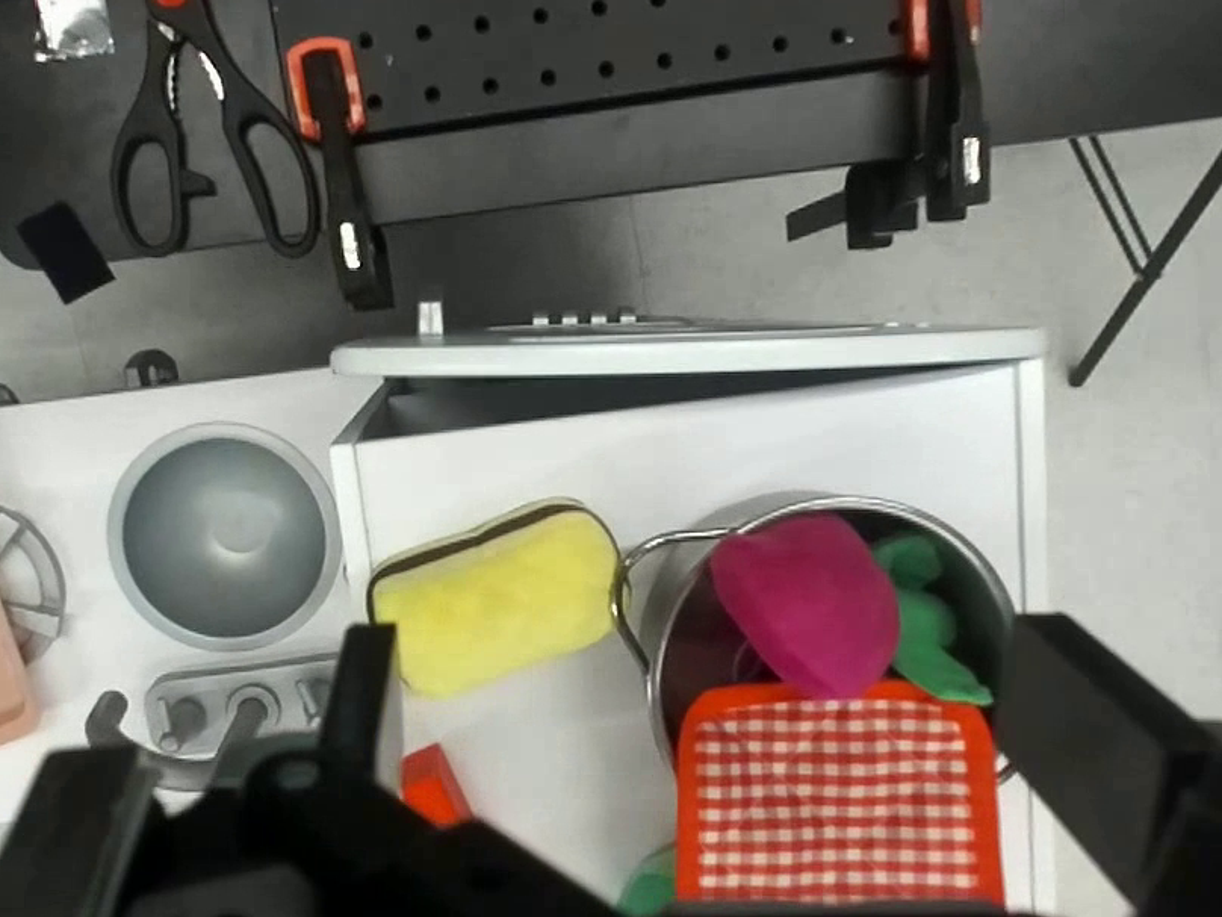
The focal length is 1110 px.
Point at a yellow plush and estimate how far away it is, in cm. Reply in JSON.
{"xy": [496, 595], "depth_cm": 35.8}
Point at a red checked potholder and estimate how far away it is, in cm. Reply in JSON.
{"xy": [840, 789], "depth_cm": 36.0}
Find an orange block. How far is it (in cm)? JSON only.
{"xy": [433, 786], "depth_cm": 39.8}
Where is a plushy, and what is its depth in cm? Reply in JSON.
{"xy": [809, 606], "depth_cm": 33.0}
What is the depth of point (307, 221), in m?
0.495
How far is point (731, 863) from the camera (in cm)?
35.7
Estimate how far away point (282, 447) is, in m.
0.777
